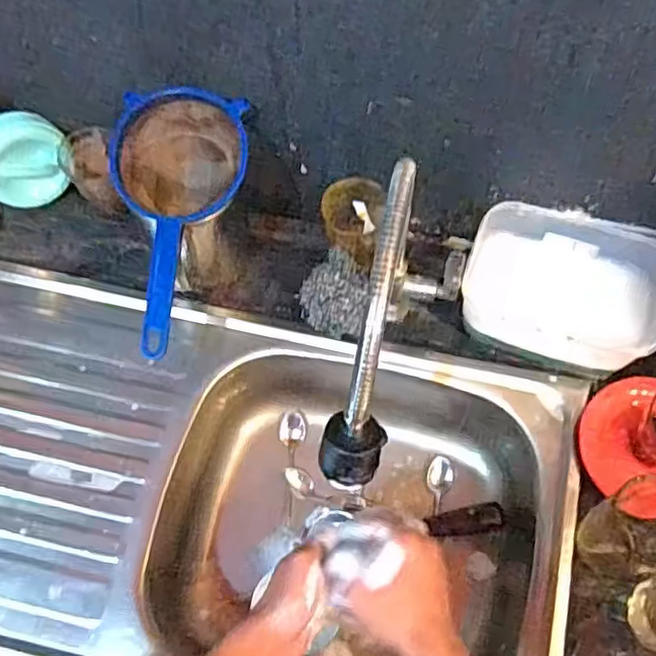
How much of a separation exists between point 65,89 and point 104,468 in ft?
1.311

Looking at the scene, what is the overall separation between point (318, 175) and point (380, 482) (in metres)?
0.359

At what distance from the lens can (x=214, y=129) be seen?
69.1cm

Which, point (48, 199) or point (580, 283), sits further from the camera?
point (48, 199)

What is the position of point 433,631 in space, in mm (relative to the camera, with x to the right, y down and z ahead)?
(81, 233, 459)

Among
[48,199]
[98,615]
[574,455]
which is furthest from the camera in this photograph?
[48,199]

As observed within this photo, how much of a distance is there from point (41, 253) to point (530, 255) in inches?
22.90

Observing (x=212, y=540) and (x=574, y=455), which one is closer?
(x=574, y=455)

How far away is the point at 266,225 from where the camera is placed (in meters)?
0.756

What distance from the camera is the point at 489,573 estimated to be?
26.90 inches

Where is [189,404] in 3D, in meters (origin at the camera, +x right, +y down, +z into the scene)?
(-0.147, 0.086, 0.683)

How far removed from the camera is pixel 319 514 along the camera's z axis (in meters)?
0.715

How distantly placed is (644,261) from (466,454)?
27.6 centimetres

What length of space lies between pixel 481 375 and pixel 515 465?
0.425 feet

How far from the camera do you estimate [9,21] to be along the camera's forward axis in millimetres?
671

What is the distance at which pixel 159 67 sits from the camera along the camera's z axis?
66.9 cm

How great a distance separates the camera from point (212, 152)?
709 millimetres

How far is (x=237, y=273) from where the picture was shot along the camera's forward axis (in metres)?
0.754

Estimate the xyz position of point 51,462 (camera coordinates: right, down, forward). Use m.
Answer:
(-0.281, 0.141, 0.648)

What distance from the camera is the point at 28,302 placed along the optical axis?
0.806 m

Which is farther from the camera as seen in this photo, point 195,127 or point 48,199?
point 48,199

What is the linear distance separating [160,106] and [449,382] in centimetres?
40.5

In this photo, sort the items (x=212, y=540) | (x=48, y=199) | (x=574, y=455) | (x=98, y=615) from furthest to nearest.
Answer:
(x=48, y=199)
(x=212, y=540)
(x=574, y=455)
(x=98, y=615)
